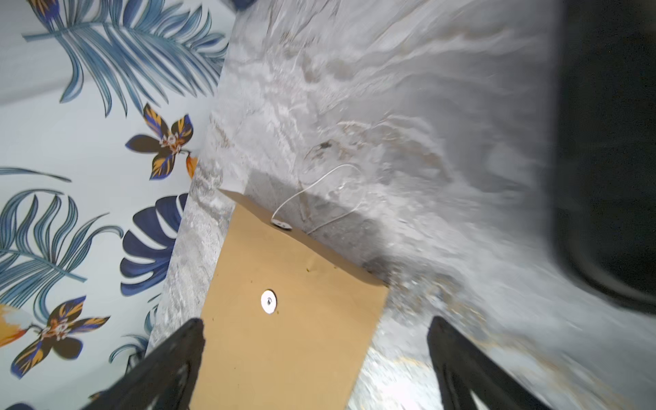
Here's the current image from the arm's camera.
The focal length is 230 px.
depth of the round white button located at (269, 302)
Answer:
27.2cm
Estimate the distance from the camera to pixel (278, 350).
Answer:
25.4cm
How far off is pixel (403, 346) from whoever took this picture?
Answer:
18.3cm
Looking at this photo, would you say pixel (521, 283) is nearer to the camera than pixel (472, 179)? Return a boolean.
Answer:
true
